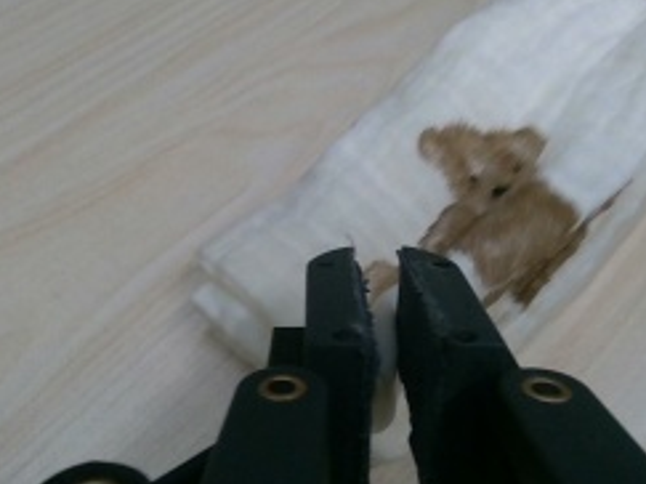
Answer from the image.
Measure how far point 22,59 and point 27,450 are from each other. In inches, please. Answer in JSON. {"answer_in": 5.3}
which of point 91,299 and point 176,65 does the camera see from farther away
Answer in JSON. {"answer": "point 176,65"}
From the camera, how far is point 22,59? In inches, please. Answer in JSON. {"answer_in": 8.0}
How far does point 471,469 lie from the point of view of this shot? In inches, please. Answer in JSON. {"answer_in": 3.0}
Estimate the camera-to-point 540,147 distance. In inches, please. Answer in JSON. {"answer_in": 6.5}
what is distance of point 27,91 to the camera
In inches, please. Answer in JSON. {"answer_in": 7.6}
